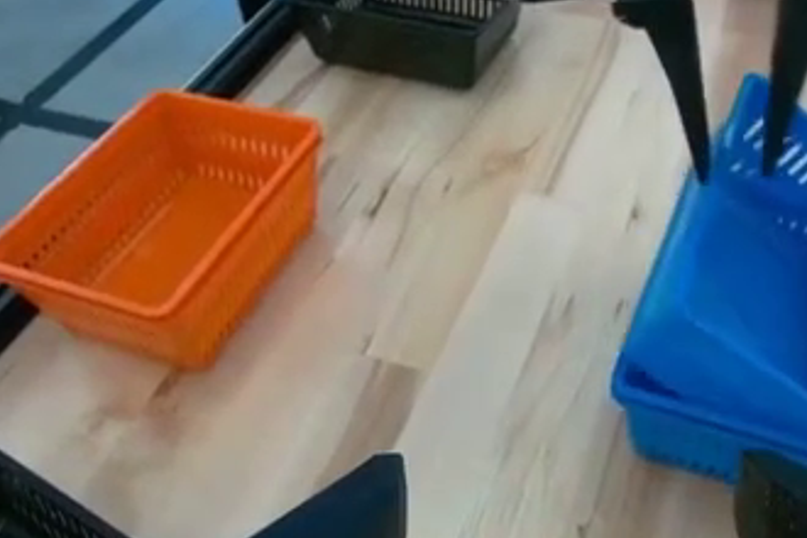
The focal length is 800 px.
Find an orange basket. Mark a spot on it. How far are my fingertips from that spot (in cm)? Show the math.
Where the fingertips would meet: pixel (570, 489), depth ≈ 11.0 cm
Orange basket: pixel (143, 248), depth ≈ 46.2 cm
Forward = object depth - fingertip depth = 46.2 - 11.0 = 35.2 cm
Right of the fingertips ≈ -21.7 cm
Down from the fingertips ≈ -7.9 cm
Distance = √(forward² + right² + down²) = √(35.2² + (-21.7)² + (-7.9)²) = 42.1 cm
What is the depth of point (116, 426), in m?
0.393
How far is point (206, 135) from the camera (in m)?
0.467
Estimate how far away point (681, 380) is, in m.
0.303
